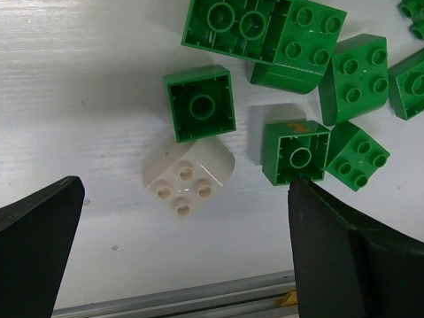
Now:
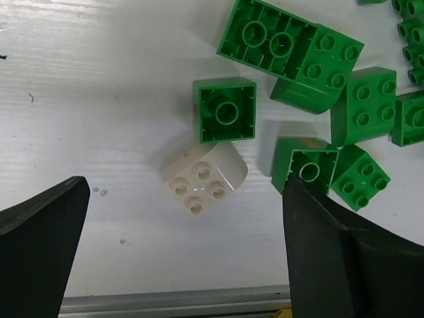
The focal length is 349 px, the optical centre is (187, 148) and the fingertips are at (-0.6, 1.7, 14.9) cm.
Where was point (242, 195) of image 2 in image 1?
[233, 187]
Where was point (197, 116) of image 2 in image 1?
[170, 114]
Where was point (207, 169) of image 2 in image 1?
[189, 168]
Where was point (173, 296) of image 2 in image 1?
[175, 294]
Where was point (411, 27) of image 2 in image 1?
out of view
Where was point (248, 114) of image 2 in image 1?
[226, 105]
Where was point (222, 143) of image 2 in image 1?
[202, 139]
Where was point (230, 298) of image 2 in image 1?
[235, 288]
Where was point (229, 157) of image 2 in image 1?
[212, 151]
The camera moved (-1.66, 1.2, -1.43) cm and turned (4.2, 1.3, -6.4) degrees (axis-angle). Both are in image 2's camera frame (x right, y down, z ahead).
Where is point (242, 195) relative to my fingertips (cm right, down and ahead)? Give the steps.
Match in image 1: (233, 187)
Lens distortion: small
With the camera's turn undone = (233, 187) rotated by (-4.2, -1.3, 6.4) degrees = (219, 217)
Shift in x = 219 - 242 = -23 px
Pixels from centre = 219 - 187 = 32 px
Depth = (focal length * move right - pixels from centre * move ahead) / shift = (349 * (-1.66) - 32 * (-1.43)) / (-23) = (-579.34 - (-45.76)) / (-23) = -533.58 / (-23) = 23.2 cm
Right of the camera = (x - centre x) * depth / focal length = (242 - 187) * 23.2 / 349 = 3.7 cm
Down from the camera = (y - centre y) * depth / focal length = (195 - 148) * 23.2 / 349 = 3.1 cm
From the fingertips = (right, down, depth) - fingertips = (3.7, 3.1, 23.2) - (-0.6, 1.7, 14.9) = (4.3, 1.4, 8.3) cm
If I closed now, would that point be between the fingertips? no
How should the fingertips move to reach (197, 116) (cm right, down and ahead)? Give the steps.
Match in image 1: (170, 114)
Lens distortion: small
With the camera's turn undone = (170, 114) rotated by (-4.2, -1.3, 6.4) degrees = (165, 137)
Shift in x = 165 - 197 = -32 px
Pixels from centre = 165 - 187 = -22 px
Depth = (focal length * move right - pixels from centre * move ahead) / shift = (349 * (-1.66) - (-22) * (-1.43)) / (-32) = (-579.34 - 31.46) / (-32) = -610.8 / (-32) = 19.1 cm
Right of the camera = (x - centre x) * depth / focal length = (197 - 187) * 19.1 / 349 = 0.5 cm
Down from the camera = (y - centre y) * depth / focal length = (116 - 148) * 19.1 / 349 = -1.8 cm
From the fingertips = (right, down, depth) - fingertips = (0.5, -1.8, 19.1) - (-0.6, 1.7, 14.9) = (1.1, -3.5, 4.2) cm
If I closed now, would that point be between the fingertips? no
